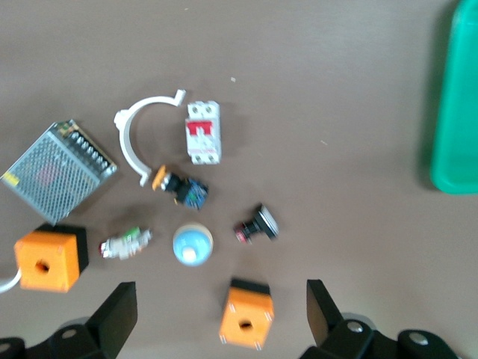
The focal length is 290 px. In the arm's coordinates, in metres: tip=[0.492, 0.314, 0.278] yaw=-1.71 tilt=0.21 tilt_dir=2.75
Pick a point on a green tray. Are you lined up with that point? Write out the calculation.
Green tray: at (455, 149)
Spot straight below the gripper: (241, 160)
Gap right in the picture ~ 0.316 m
Gap up in the picture ~ 0.018 m
Picture right, in the arm's axes = (cos(yaw), sin(yaw)) = (cos(-1.71), sin(-1.71)) = (-0.139, -0.990)
Picture up, in the arm's axes = (-sin(yaw), cos(yaw)) = (0.990, -0.139)
Move = gap right * picture right + gap up * picture up = 0.316 * (-0.139, -0.990) + 0.018 * (0.990, -0.139) = (-0.026, -0.315) m
New position = tip + move = (0.492, 0.314) + (-0.026, -0.315) = (0.466, -0.001) m
Length of the move = sqrt((-0.026)**2 + (-0.315)**2) = 0.316 m
Lined up (within 0.02 m)? 0.316 >= 0.02, so no
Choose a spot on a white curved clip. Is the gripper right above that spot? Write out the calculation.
White curved clip: at (123, 119)
Spot straight below the gripper: (241, 160)
Gap right in the picture ~ -0.164 m
Gap up in the picture ~ 0.065 m
Picture right, in the arm's axes = (cos(yaw), sin(yaw)) = (cos(-1.71), sin(-1.71)) = (-0.139, -0.990)
Picture up, in the arm's axes = (-sin(yaw), cos(yaw)) = (0.990, -0.139)
Move = gap right * picture right + gap up * picture up = -0.164 * (-0.139, -0.990) + 0.065 * (0.990, -0.139) = (0.087, 0.153) m
New position = tip + move = (0.492, 0.314) + (0.087, 0.153) = (0.579, 0.467) m
Length of the move = sqrt(0.087**2 + 0.153**2) = 0.176 m
Lined up (within 0.02 m)? 0.176 >= 0.02, so no
